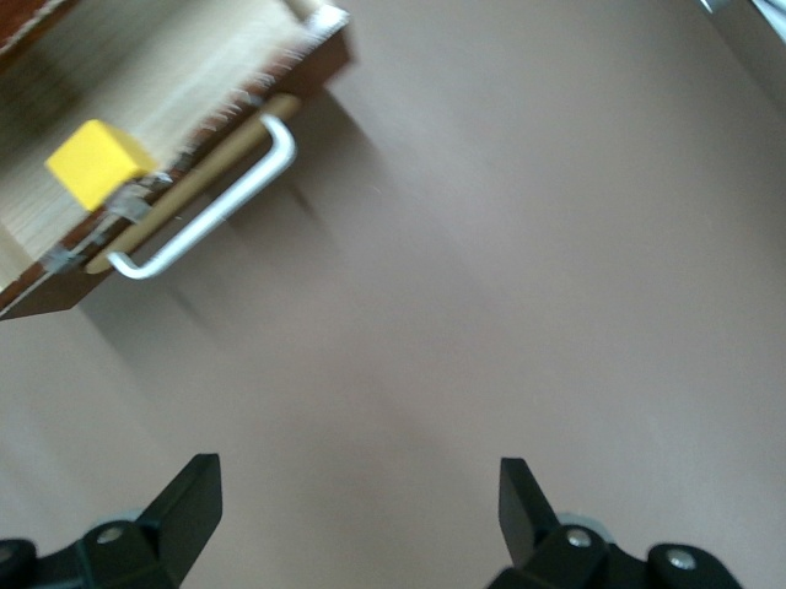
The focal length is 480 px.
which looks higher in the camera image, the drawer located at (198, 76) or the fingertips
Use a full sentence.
In the camera image, the drawer located at (198, 76) appears higher than the fingertips.
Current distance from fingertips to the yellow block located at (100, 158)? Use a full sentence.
The yellow block located at (100, 158) lies roughly 30.5 cm from the fingertips.
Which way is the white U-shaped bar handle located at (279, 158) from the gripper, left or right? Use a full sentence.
To reach the white U-shaped bar handle located at (279, 158), the hand has to go left.
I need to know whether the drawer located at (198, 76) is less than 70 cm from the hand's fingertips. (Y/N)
Y
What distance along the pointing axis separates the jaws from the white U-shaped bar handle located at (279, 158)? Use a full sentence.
The forward distance from the fingertips along the gripper's axis to the white U-shaped bar handle located at (279, 158) is 20.1 cm.
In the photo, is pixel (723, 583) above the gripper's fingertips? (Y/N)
N.
